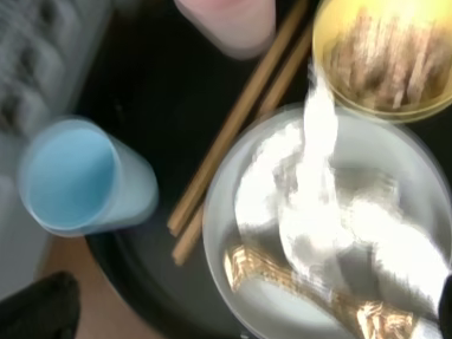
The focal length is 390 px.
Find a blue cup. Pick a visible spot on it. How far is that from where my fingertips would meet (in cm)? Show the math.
Where the fingertips would meet: pixel (256, 293), depth ≈ 9.5 cm
Blue cup: pixel (76, 177), depth ≈ 30.1 cm
Ahead = object depth − fingertip depth = 30.1 − 9.5 = 20.6 cm
Right of the fingertips ≈ -14.2 cm
Down from the fingertips ≈ -1.5 cm
Total distance = √(ahead² + right² + down²) = √(20.6² + (-14.2)² + (-1.5)²) = 25.1 cm
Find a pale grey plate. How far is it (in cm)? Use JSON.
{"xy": [217, 207], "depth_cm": 32.1}
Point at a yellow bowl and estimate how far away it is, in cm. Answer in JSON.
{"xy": [322, 28], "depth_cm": 30.3}
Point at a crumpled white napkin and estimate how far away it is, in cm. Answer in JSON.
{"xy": [320, 196], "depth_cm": 31.2}
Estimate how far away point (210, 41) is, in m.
0.361
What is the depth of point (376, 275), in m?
0.289
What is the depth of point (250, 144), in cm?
31.9
